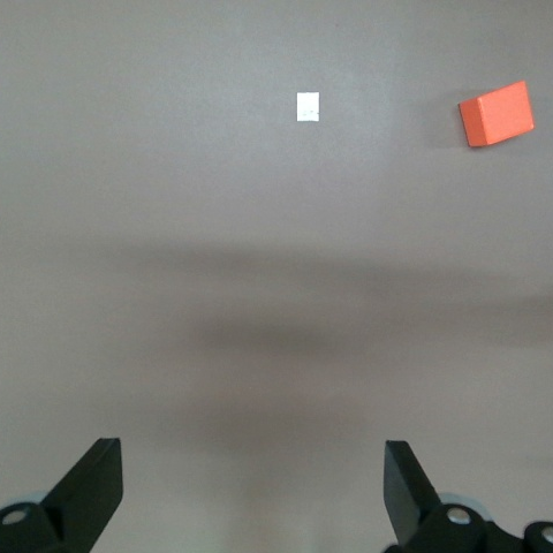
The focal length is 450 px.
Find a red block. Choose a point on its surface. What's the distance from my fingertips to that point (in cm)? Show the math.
Where the fingertips would meet: at (254, 450), depth ≈ 16.4 cm
Red block: at (498, 115), depth ≈ 45.1 cm
Forward = object depth − fingertip depth = 45.1 − 16.4 = 28.7 cm
Right of the fingertips ≈ 23.0 cm
Down from the fingertips ≈ -23.1 cm
Total distance = √(forward² + right² + down²) = √(28.7² + 23.0² + (-23.1)²) = 43.4 cm
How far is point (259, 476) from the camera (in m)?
0.600
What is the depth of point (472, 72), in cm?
47.8
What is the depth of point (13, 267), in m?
0.525
